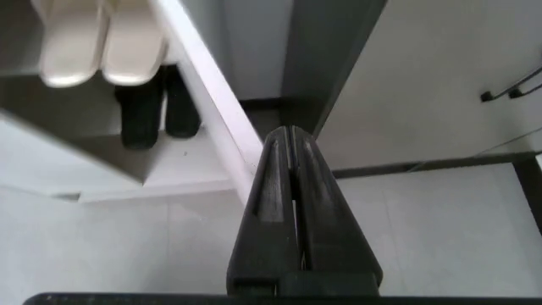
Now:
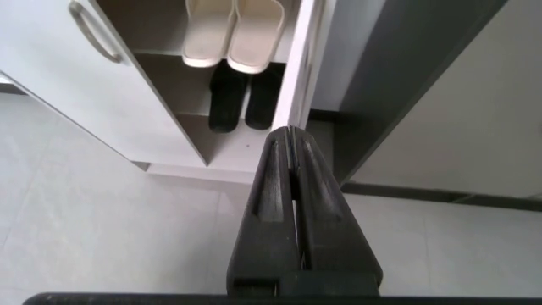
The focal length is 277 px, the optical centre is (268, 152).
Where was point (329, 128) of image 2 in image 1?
[276, 117]
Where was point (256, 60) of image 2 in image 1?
[141, 66]
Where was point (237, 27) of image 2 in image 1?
[111, 26]
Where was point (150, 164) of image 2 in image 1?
[80, 194]
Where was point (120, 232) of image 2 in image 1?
[60, 275]
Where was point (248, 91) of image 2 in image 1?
[165, 98]
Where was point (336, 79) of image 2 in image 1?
[269, 64]
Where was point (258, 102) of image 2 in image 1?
[178, 109]
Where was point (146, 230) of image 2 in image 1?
[90, 267]
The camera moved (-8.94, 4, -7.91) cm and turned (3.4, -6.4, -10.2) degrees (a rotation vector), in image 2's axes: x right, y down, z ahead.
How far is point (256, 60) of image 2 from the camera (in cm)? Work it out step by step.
In image 1: (141, 66)
Lens distortion: small
Without the rotation = (141, 66) rotated by (-3.4, 6.4, 10.2) degrees = (193, 70)
Shift in x = 193 − 256 = -63 px
Pixels from centre = 193 − 268 = -75 px
Depth = (focal length × move right − pixels from centre × move ahead) ÷ shift = (277 × (-8.94) − (-75) × (-7.91)) ÷ (-63) = (-2476.38 − 593.25) ÷ (-63) = -3069.63 ÷ (-63) = 48.7 cm
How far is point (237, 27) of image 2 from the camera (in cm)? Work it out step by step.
In image 1: (111, 26)
Lens distortion: small
Without the rotation = (111, 26) rotated by (-3.4, 6.4, 10.2) degrees = (174, 30)
Shift in x = 174 − 237 = -63 px
Pixels from centre = 174 − 268 = -94 px
Depth = (focal length × move right − pixels from centre × move ahead) ÷ shift = (277 × (-8.94) − (-94) × (-7.91)) ÷ (-63) = (-2476.38 − 743.54) ÷ (-63) = -3219.92 ÷ (-63) = 51.1 cm
